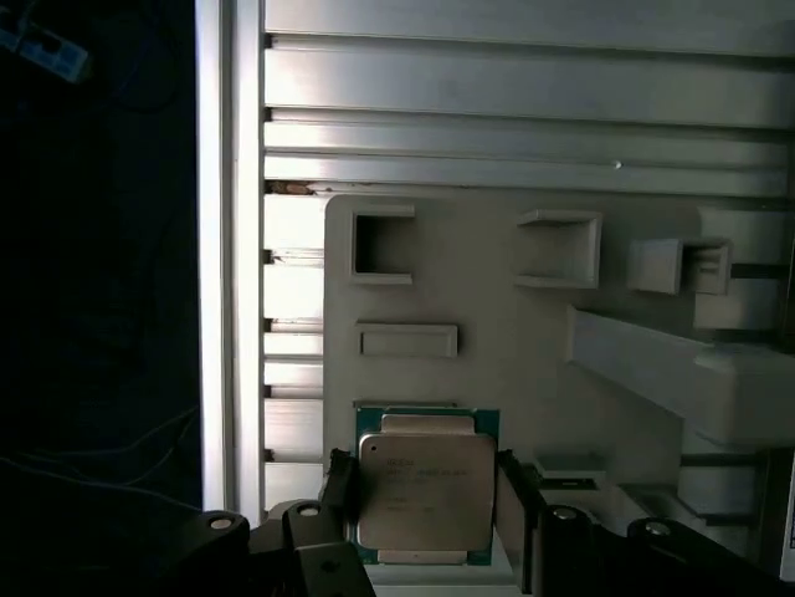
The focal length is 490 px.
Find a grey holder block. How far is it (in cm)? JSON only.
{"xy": [569, 266], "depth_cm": 26.7}
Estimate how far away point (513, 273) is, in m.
0.280
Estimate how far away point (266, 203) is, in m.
0.278
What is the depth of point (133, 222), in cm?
108.6
